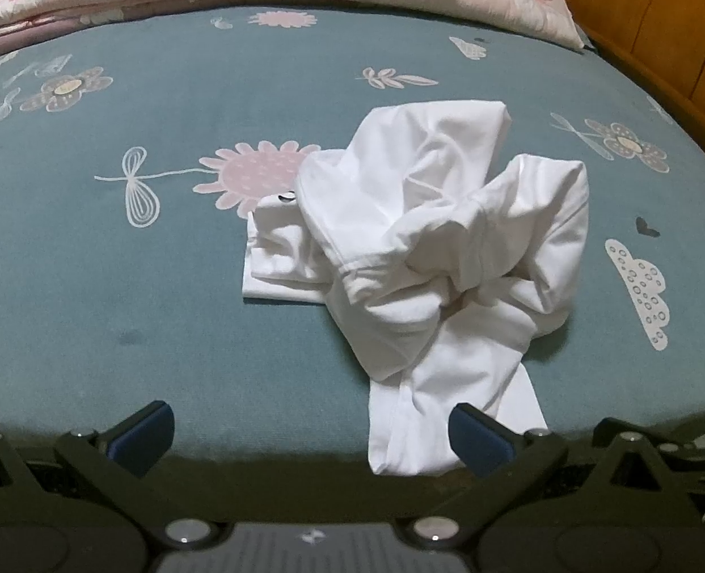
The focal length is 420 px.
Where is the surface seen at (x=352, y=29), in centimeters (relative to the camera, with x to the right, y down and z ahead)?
(1.1, -51.5, 74.0)

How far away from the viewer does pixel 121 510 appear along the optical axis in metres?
0.059

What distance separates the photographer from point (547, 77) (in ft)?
2.295

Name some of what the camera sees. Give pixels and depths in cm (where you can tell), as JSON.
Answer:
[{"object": "crumpled white garment", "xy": [436, 258], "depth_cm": 23.8}, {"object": "teal flowered bed sheet", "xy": [89, 276], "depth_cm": 30.0}, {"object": "wooden headboard", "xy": [667, 8]}]

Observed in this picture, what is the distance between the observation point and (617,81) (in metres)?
0.799

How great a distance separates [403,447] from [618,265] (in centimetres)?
29.9

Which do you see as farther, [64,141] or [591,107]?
[591,107]

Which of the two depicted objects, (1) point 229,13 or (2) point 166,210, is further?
(1) point 229,13

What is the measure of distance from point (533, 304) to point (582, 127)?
1.531 ft

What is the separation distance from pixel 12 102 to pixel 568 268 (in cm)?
84.5

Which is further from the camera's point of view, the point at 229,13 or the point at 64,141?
the point at 229,13

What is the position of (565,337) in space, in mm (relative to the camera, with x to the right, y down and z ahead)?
(171, 39, 308)

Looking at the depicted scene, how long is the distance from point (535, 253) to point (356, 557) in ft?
0.824

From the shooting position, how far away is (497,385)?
0.823ft

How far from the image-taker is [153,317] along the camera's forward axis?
0.930ft

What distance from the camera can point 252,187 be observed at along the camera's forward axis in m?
0.382

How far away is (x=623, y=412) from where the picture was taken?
0.891 feet

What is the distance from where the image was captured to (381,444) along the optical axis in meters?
0.242
